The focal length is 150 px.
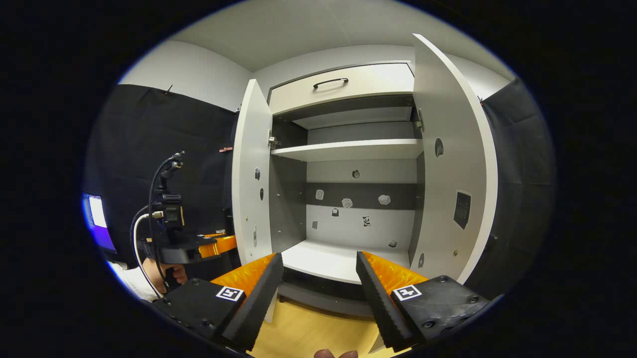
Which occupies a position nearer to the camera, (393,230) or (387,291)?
(387,291)

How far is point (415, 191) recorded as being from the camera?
1.548 feet

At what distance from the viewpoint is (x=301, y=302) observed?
16.43 inches

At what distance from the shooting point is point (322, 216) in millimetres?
677

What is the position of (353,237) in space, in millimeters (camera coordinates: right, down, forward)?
(149, 227, 611)

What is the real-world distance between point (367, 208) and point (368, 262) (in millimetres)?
487

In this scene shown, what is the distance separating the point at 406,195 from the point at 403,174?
0.288ft

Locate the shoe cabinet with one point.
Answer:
(343, 89)

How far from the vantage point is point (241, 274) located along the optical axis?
0.09 metres

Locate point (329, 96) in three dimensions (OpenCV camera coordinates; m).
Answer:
(0.030, -0.296, 0.334)

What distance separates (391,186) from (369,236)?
0.813ft

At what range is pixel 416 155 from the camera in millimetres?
402

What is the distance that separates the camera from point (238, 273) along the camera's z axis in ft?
0.29

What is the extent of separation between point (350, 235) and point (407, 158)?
0.43 meters

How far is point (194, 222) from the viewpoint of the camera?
0.75 metres

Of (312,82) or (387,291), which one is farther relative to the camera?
(312,82)

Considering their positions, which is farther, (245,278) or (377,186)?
(377,186)

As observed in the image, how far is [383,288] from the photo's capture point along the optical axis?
7.2 cm
